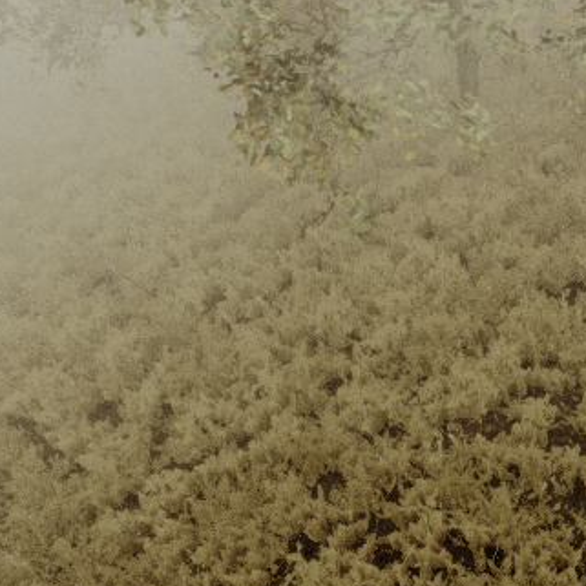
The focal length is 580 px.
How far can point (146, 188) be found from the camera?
35.4 feet

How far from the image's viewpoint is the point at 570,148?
8371 millimetres

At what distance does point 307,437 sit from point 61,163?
32.4ft

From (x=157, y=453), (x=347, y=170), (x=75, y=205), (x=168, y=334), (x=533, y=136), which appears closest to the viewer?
(x=157, y=453)

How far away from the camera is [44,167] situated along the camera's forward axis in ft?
41.9

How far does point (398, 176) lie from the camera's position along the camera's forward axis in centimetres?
831

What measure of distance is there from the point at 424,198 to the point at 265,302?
9.19ft

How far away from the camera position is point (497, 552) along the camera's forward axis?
188 inches

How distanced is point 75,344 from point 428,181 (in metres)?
5.53

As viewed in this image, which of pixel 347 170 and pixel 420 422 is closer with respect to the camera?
pixel 420 422

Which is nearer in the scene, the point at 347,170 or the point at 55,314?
the point at 55,314

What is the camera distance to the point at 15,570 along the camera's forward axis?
18.1ft

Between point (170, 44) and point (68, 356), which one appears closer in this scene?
point (68, 356)

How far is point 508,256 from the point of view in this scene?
7.10 m

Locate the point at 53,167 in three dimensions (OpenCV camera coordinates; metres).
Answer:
(-4.86, -2.56, 12.56)

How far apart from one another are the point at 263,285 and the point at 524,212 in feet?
12.1

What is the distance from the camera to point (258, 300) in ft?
25.2

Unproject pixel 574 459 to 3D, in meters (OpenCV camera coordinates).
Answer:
(2.48, 1.47, 4.90)

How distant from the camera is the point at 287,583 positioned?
4793 millimetres

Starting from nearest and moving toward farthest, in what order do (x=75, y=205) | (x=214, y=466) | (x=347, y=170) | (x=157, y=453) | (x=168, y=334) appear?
1. (x=214, y=466)
2. (x=157, y=453)
3. (x=168, y=334)
4. (x=347, y=170)
5. (x=75, y=205)

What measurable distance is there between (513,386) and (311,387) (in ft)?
7.05

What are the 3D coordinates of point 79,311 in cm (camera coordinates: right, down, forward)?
(-308, 29, 879)

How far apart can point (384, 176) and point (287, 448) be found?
5.39 metres
